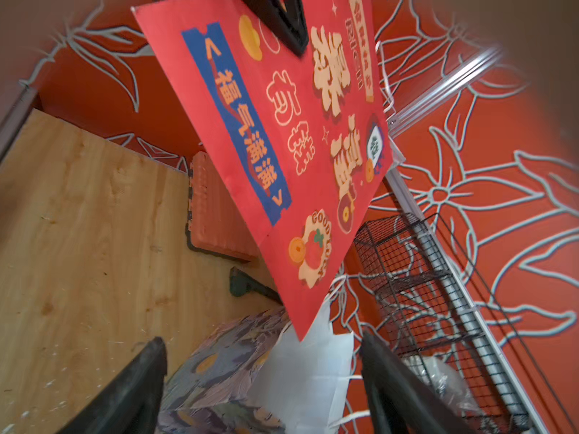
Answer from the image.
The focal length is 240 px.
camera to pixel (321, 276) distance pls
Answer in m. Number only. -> 0.225
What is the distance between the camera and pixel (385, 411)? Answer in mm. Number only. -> 86
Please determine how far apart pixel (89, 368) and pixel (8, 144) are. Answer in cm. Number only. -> 37.5
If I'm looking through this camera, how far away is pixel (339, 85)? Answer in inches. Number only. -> 9.0
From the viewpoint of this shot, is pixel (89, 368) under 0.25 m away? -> Nope.
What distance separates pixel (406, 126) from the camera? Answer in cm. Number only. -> 71.7
